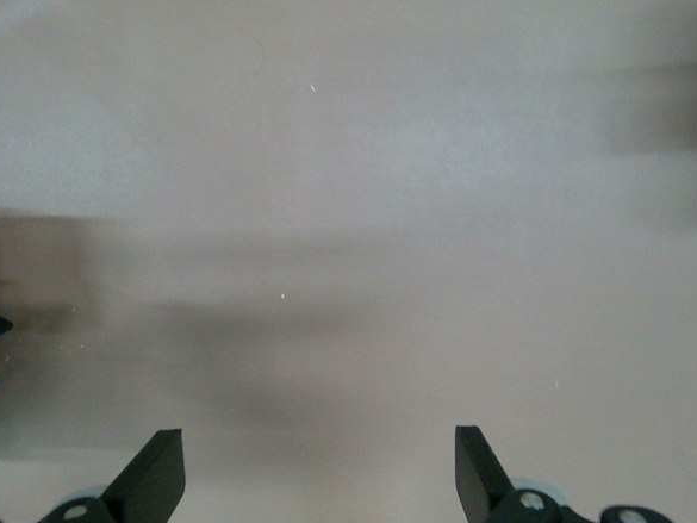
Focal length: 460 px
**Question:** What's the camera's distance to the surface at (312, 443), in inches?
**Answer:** 26.3 inches

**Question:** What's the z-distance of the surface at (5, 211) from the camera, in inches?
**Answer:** 25.7 inches

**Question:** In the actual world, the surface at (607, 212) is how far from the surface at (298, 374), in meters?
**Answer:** 0.462 meters

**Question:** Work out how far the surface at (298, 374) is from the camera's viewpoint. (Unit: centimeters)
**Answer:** 65.3 centimeters

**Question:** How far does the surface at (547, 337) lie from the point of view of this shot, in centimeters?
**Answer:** 61.1 centimeters

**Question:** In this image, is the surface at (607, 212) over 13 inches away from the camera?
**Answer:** yes

